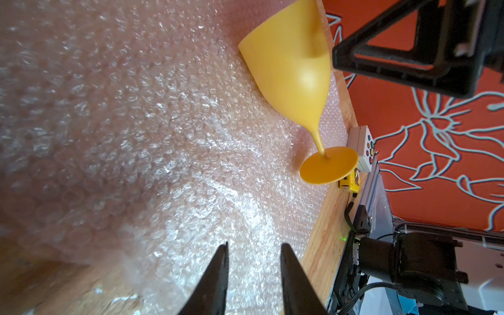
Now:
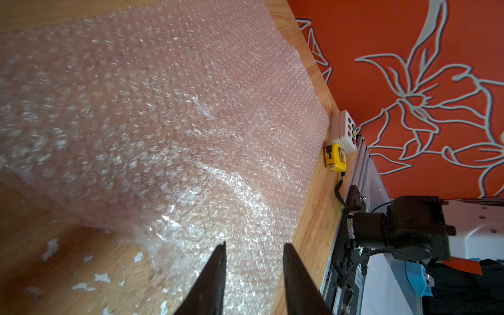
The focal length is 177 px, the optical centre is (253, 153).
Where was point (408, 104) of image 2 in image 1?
[432, 126]
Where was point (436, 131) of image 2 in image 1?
[456, 158]
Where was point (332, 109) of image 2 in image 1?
[351, 121]
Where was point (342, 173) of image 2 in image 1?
[354, 194]
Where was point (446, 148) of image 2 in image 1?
[463, 177]
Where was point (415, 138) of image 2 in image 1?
[431, 161]
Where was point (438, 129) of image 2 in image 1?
[459, 157]
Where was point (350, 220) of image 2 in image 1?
[356, 245]
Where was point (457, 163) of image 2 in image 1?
[471, 194]
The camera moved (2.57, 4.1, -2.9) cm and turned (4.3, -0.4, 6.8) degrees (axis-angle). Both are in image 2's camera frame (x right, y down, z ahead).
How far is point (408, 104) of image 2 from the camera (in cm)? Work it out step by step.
In image 1: (432, 126)
Lens distortion: small
Without the rotation = (432, 126) rotated by (-4.3, 0.4, -6.8) degrees = (428, 118)
Parallax in x = 428 - 408 = 20 px
Pixels from centre = 428 - 253 = 175 px
Depth = (focal length * move right - pixels from centre * move ahead) / parallax = (177 * 2.57 - 175 * (-2.9)) / 20 = (454.89 - (-507.5)) / 20 = 962.39 / 20 = 48.1 cm
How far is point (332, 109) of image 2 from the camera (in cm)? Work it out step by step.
In image 1: (351, 121)
Lens distortion: small
Without the rotation = (351, 121) rotated by (-4.3, 0.4, -6.8) degrees = (348, 123)
Parallax in x = 348 - 332 = 16 px
Pixels from centre = 348 - 253 = 95 px
Depth = (focal length * move right - pixels from centre * move ahead) / parallax = (177 * 2.57 - 95 * (-2.9)) / 16 = (454.89 - (-275.5)) / 16 = 730.39 / 16 = 45.6 cm
